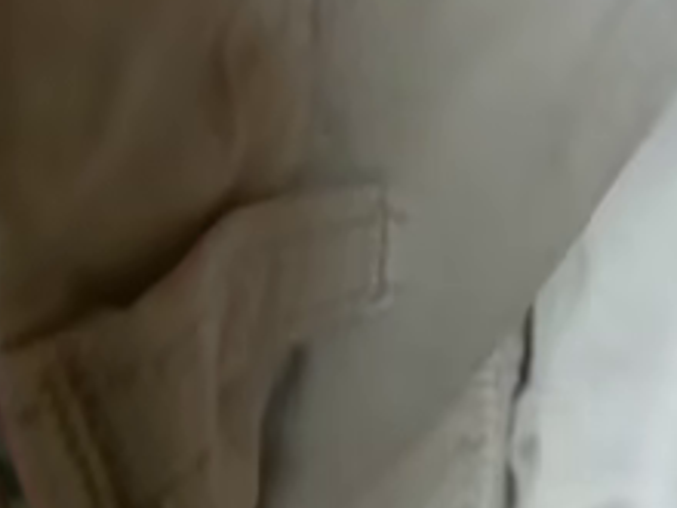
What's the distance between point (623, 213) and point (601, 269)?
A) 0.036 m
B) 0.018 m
B
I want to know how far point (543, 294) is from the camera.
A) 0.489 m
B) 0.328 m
B
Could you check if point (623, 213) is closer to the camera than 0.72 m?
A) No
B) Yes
B
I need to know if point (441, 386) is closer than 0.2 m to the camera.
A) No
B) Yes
A
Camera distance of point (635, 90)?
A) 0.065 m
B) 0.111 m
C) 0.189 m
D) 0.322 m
D
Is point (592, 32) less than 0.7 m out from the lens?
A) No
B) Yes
B
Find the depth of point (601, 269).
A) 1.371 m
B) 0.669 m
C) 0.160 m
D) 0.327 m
D
